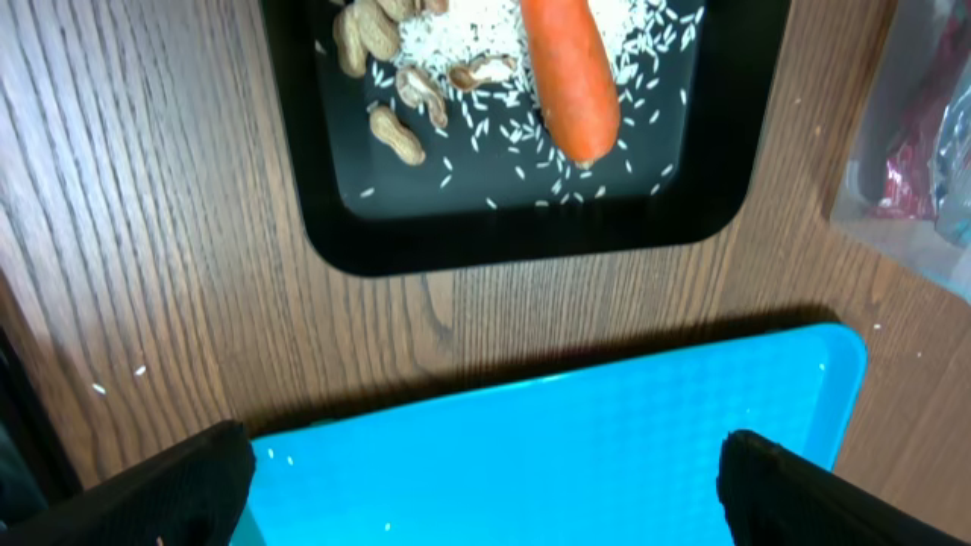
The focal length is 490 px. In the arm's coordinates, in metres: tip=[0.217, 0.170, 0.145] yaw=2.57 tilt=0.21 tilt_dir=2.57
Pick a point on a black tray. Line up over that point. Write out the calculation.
Black tray: at (427, 228)
Going straight down, the gripper lands at: (417, 206)
Gap right in the image ≈ 0.004 m
Gap up in the image ≈ -0.009 m
Image right, in the arm's axes = (cos(yaw), sin(yaw)) = (cos(2.57), sin(2.57)) = (-0.841, 0.541)
Image up, in the arm's axes = (-sin(yaw), cos(yaw)) = (-0.541, -0.841)
Move = gap right × image right + gap up × image up = 0.004 × (-0.841, 0.541) + (-0.009) × (-0.541, -0.841) = (0.002, 0.010) m
New position = tip + move = (0.217, 0.170) + (0.002, 0.010) = (0.219, 0.180) m
Distance to move = √(0.002² + 0.010²) = 0.010 m
Already lined up (within 0.02 m)? 0.010 < 0.02, so yes
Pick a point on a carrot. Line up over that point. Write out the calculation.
Carrot: at (571, 62)
Going straight down, the gripper lands at: (417, 206)
Gap right in the image ≈ 0.058 m
Gap up in the image ≈ 0.063 m
Image right, in the arm's axes = (cos(yaw), sin(yaw)) = (cos(2.57), sin(2.57)) = (-0.841, 0.541)
Image up, in the arm's axes = (-sin(yaw), cos(yaw)) = (-0.541, -0.841)
Move = gap right × image right + gap up × image up = 0.058 × (-0.841, 0.541) + 0.063 × (-0.541, -0.841) = (-0.083, -0.022) m
New position = tip + move = (0.217, 0.170) + (-0.083, -0.022) = (0.134, 0.148) m
Distance to move = √((-0.083)² + (-0.022)²) = 0.086 m
Already lined up (within 0.02 m)? 0.086 ≥ 0.02, so no
